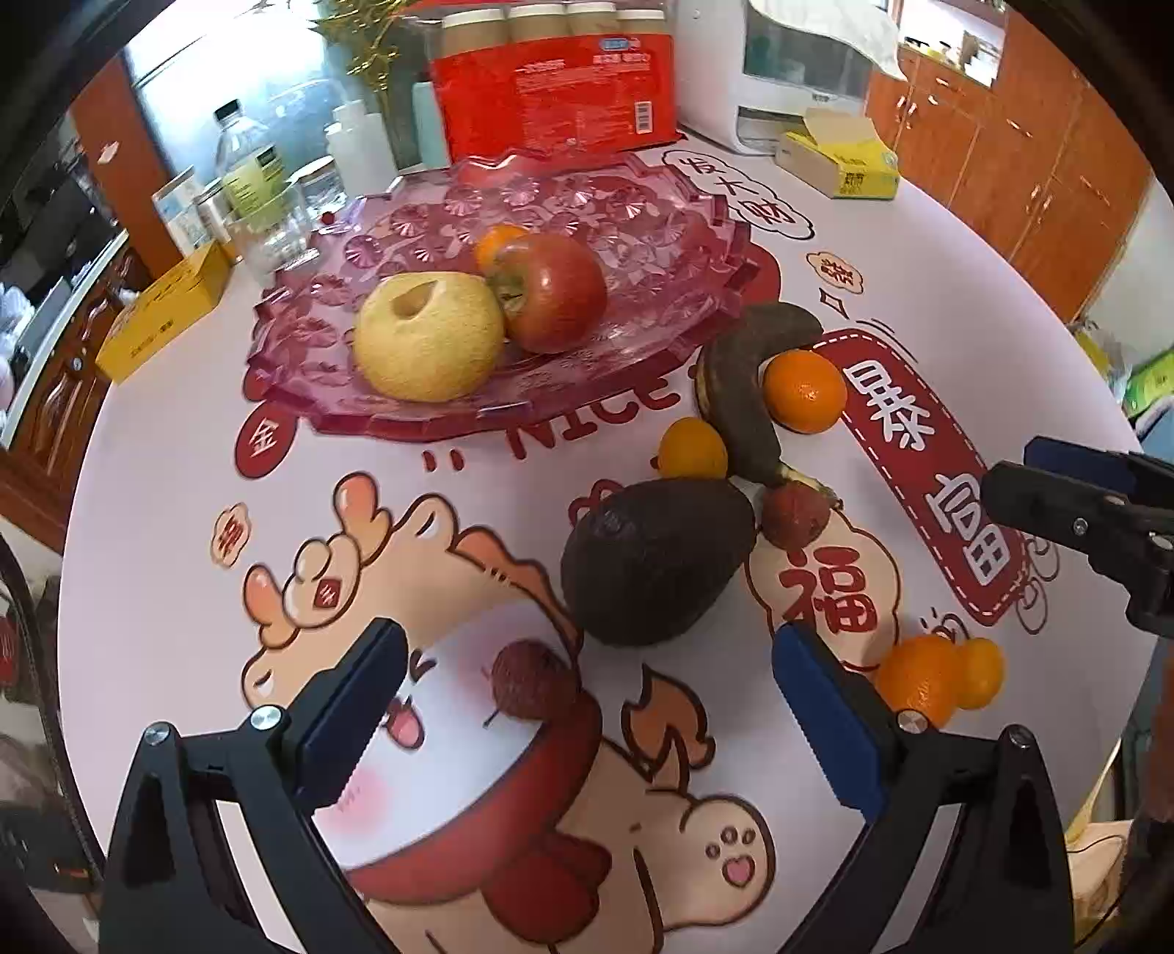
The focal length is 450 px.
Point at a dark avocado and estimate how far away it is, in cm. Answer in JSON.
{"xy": [658, 551], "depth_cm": 14.4}
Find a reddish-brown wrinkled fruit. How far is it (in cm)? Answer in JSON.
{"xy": [536, 687], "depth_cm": 14.6}
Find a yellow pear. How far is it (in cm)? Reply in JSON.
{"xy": [430, 332], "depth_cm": 17.0}
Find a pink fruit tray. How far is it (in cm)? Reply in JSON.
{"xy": [670, 246], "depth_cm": 23.8}
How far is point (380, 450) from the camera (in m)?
0.224
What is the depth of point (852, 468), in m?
0.210
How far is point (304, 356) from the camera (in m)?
0.194
